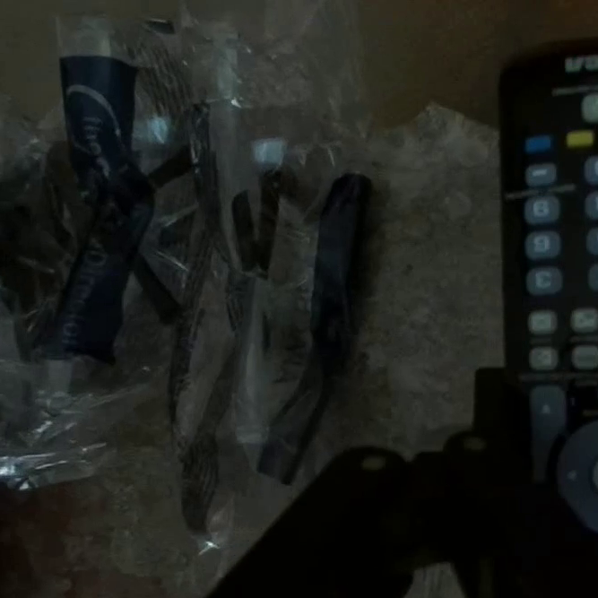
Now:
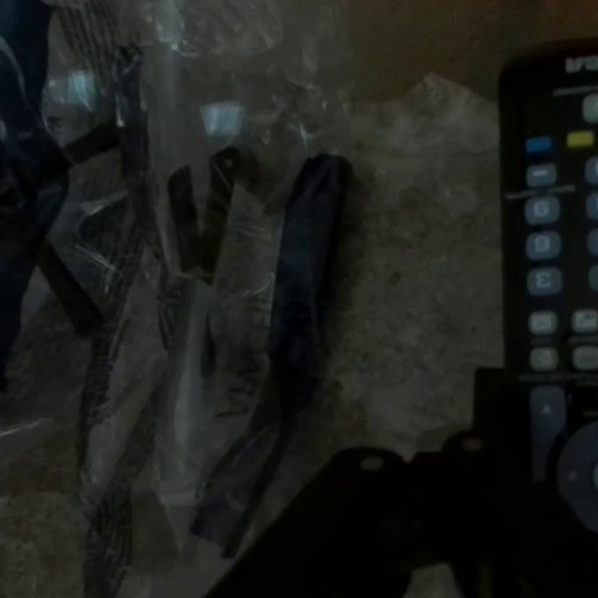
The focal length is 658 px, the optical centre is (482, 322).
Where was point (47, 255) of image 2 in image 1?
[140, 260]
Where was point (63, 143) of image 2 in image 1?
[146, 172]
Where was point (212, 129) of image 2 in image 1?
[262, 160]
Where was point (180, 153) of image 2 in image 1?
[240, 181]
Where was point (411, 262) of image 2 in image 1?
[420, 256]
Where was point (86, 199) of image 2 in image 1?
[164, 214]
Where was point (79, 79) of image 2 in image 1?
[155, 121]
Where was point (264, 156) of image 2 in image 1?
[302, 175]
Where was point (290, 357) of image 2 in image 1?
[327, 334]
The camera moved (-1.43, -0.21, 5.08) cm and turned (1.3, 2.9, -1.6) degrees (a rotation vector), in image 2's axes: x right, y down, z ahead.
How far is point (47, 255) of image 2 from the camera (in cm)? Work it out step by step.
Match in image 1: (140, 260)
Lens distortion: small
Corrected for the turn = (140, 260) rotated by (-1.3, -2.9, 1.6) degrees = (99, 263)
Disparity in x = 99 - 47 = 52 px
Pixels from centre = 99 - 482 = -383 px
Depth = (focal length * move right - pixels from centre * move ahead) / disparity = (658 * (-1.43) - (-383) * 5.08) / 52 = (-940.94 - (-1945.64)) / 52 = 1004.7 / 52 = 19.3 cm
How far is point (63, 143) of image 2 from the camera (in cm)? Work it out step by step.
Match in image 1: (146, 172)
Lens distortion: small
Corrected for the turn = (146, 172) rotated by (-1.3, -2.9, 1.6) degrees = (109, 174)
Disparity in x = 109 - 63 = 46 px
Pixels from centre = 109 - 482 = -373 px
Depth = (focal length * move right - pixels from centre * move ahead) / disparity = (658 * (-1.43) - (-373) * 5.08) / 46 = (-940.94 - (-1894.84)) / 46 = 953.9 / 46 = 20.7 cm
